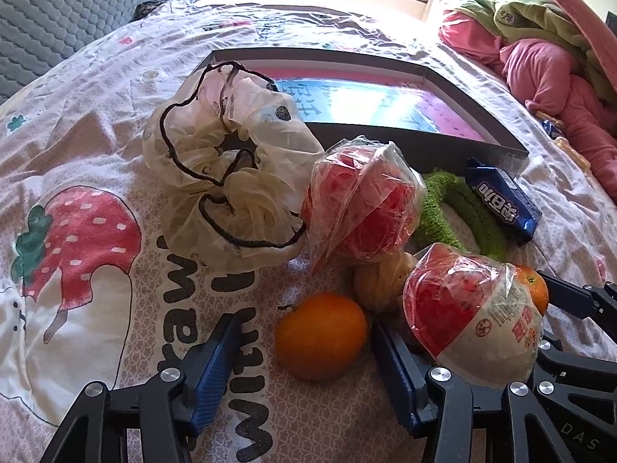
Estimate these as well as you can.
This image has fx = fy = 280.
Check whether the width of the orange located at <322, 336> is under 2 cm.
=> No.
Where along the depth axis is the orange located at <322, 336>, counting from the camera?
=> Around 0.097 m.
